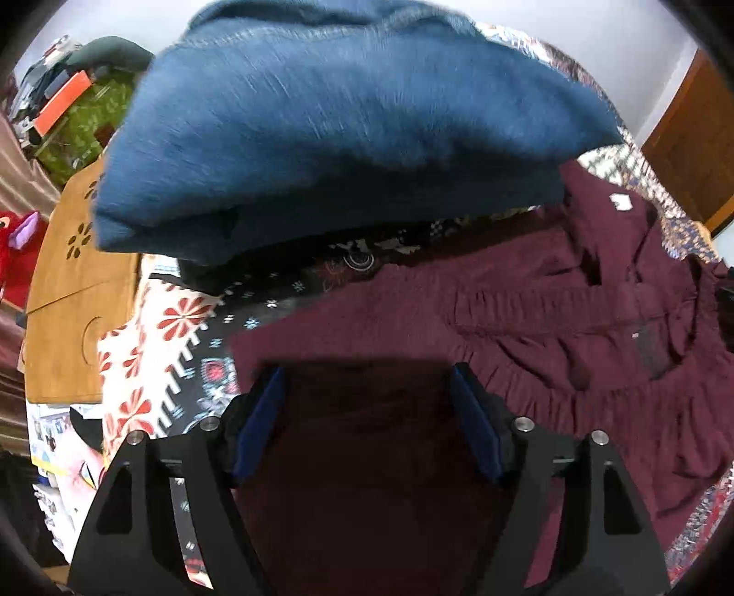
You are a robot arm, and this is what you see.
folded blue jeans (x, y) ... (x=344, y=128)
